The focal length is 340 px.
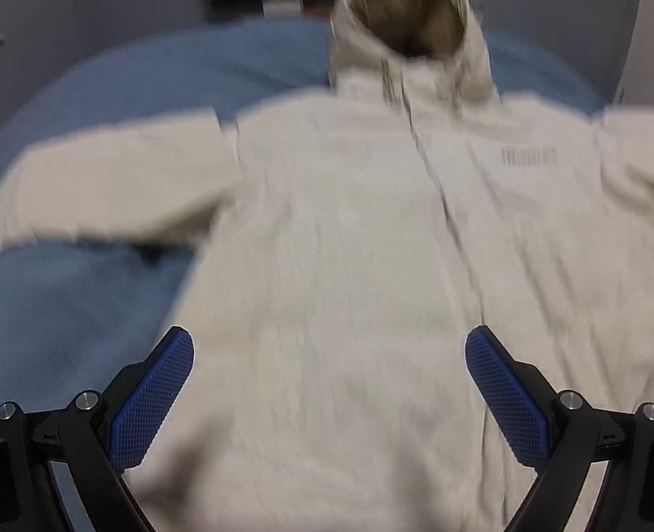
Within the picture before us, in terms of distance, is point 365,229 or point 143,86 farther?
point 143,86

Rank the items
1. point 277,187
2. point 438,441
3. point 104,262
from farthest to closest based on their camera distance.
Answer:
point 277,187
point 104,262
point 438,441

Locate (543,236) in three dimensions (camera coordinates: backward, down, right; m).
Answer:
(-0.271, -0.025, 0.206)

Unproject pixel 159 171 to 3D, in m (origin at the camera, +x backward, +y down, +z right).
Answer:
(-0.306, -0.094, -0.174)

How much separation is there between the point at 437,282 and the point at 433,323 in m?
0.039

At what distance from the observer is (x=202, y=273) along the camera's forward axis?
0.758 feet

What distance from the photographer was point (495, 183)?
32.7 centimetres

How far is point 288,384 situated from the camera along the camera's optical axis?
0.184 m

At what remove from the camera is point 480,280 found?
0.809 feet

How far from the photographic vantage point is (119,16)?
1.281 metres

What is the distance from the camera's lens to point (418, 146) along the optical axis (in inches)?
14.83

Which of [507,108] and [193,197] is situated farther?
[507,108]

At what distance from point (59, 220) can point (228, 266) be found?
18.3 centimetres

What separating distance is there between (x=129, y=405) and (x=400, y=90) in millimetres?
482

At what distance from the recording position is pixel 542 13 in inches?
47.41

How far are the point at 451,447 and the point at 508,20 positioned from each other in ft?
6.791

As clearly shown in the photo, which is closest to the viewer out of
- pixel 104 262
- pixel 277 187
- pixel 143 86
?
pixel 104 262

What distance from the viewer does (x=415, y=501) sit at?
0.467ft

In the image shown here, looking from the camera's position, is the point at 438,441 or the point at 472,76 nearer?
the point at 438,441

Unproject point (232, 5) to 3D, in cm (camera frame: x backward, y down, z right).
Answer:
(-128.0, -131.5, -49.6)

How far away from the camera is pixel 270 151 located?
1.184 ft

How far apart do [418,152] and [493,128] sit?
0.450 feet

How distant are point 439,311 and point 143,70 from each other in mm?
790
